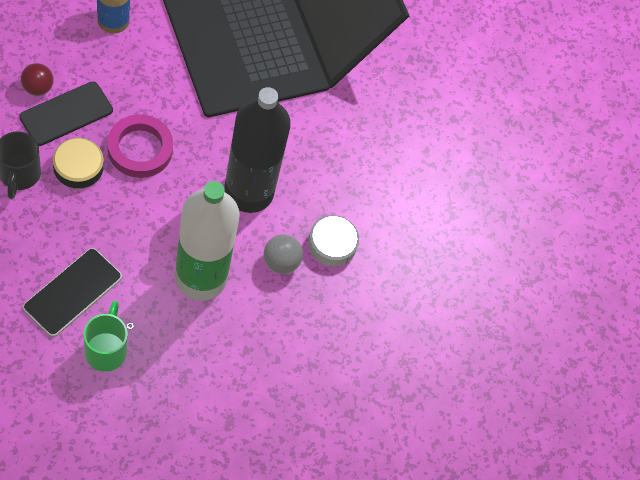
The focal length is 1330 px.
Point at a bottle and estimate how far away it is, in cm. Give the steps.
Pixel: (206, 242)
Edges: (179, 237), (233, 243)
Apparent size = √((233 − 179)² + (243 − 237)²) = 54 px
True size ≈ 8.3 cm
Distance = focal length × true size ÷ apparent size = 1330 × 8.3 ÷ 54 = 204.4 cm
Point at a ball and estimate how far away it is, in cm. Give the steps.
Pixel: (37, 79)
Edges: (21, 74), (52, 84)
Apparent size = √((52 − 21)² + (84 − 74)²) = 33 px
True size ≈ 5.6 cm
Distance = focal length × true size ÷ apparent size = 1330 × 5.6 ÷ 33 = 225.7 cm
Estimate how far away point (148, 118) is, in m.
2.315
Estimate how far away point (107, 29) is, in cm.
240.1
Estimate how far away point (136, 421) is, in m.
2.100
